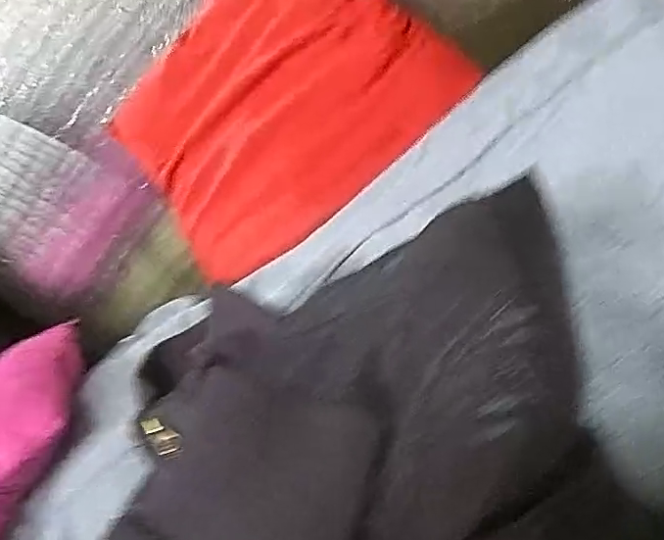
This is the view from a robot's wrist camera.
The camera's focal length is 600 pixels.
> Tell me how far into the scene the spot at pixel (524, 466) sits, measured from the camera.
Roughly 5.9 inches from the viewpoint.
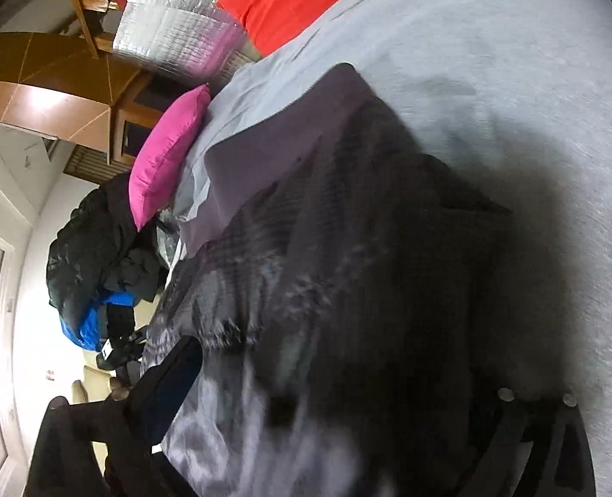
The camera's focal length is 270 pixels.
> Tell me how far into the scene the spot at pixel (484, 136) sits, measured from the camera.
Roughly 3.9 inches from the viewpoint.
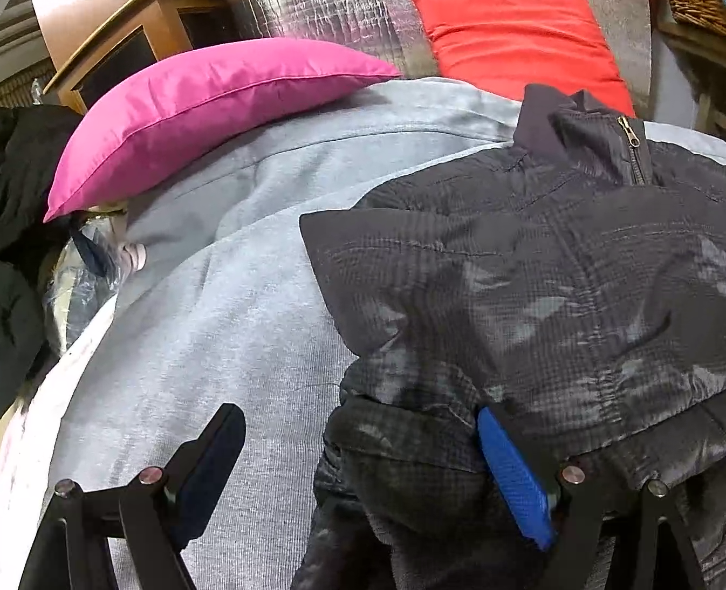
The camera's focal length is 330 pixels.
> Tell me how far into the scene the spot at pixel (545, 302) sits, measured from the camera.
Roughly 5.5 inches from the viewpoint.
